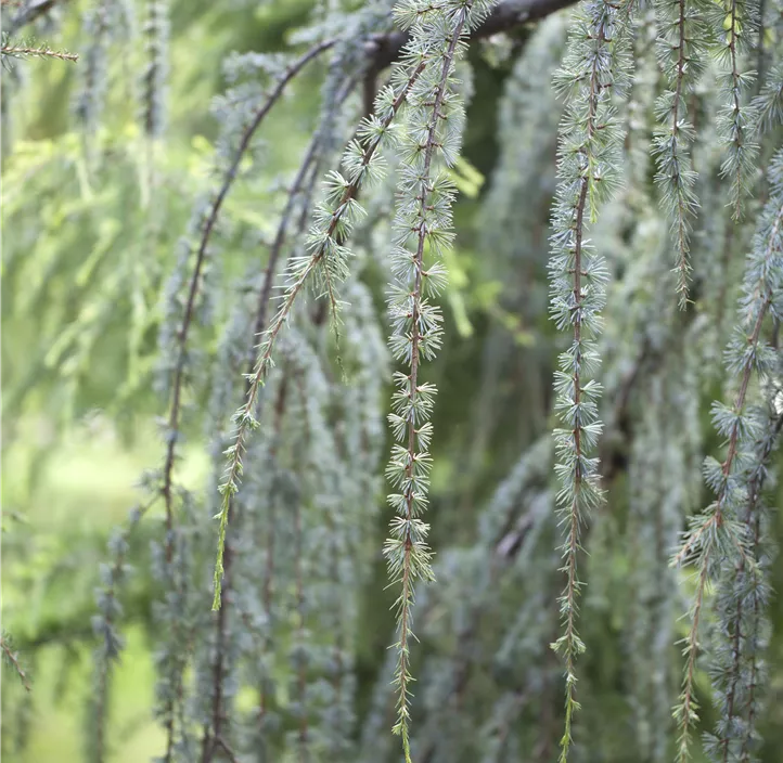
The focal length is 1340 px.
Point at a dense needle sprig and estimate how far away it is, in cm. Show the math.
Pixel: (321, 261)
Edges: (213, 604), (412, 53)
Apparent size = sqrt((412 - 213)^2 + (604 - 53)^2) = 586 px
Actual size: about 39.0 cm
Depth = focal length * actual size / apparent size = 1340 * 39.0 / 586 = 89.2 cm
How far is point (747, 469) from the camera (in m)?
0.956
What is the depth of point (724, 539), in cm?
90.1
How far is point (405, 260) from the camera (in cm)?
87.7
